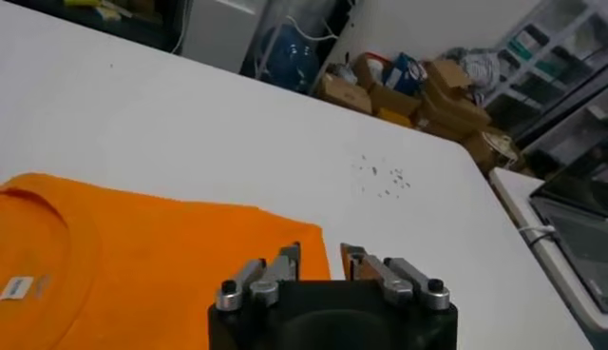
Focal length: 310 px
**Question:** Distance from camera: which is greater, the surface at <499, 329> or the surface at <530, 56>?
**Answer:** the surface at <530, 56>

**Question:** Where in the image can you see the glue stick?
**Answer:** not visible

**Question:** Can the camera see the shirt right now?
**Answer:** yep

